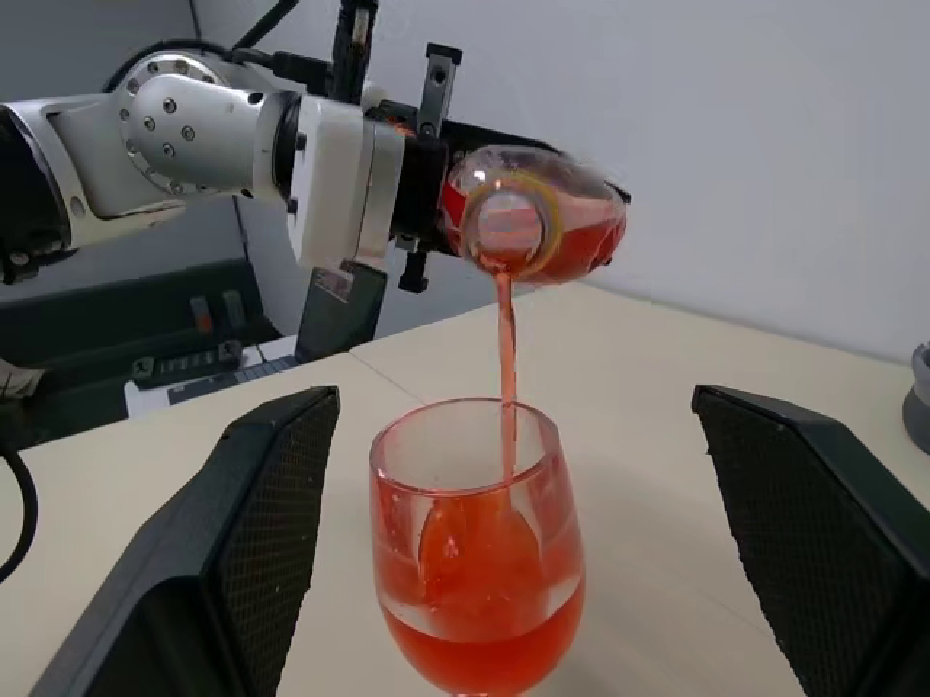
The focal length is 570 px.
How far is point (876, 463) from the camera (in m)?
0.067
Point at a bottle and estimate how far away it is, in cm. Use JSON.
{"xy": [531, 217], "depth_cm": 17.9}
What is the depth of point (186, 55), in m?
0.232
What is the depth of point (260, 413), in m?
0.081
